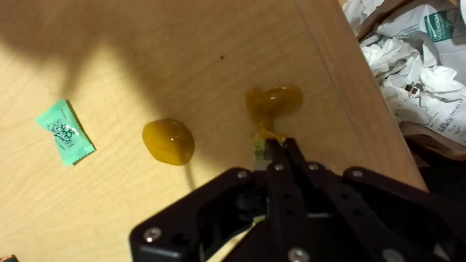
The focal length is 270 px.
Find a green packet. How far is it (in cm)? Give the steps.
Position in the image: (67, 131)
Endpoints: (50, 108), (83, 158)
Span in the image = sqrt((83 - 50)^2 + (158 - 108)^2) = 60 px
Physical span ≈ 5.8 cm
Distance = focal length * physical span / span in the image = 270 * 5.8 / 60 = 26.1 cm
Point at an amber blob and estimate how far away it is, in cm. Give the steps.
Position in the image: (169, 142)
Endpoints: (162, 162), (174, 119)
Span in the image = sqrt((174 - 162)^2 + (162 - 119)^2) = 45 px
Physical span ≈ 3.7 cm
Distance = focal length * physical span / span in the image = 270 * 3.7 / 45 = 22.2 cm
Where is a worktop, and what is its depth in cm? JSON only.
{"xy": [109, 214], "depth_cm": 26.1}
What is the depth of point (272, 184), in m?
0.11
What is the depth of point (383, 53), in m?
0.47
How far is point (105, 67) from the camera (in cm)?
23.6
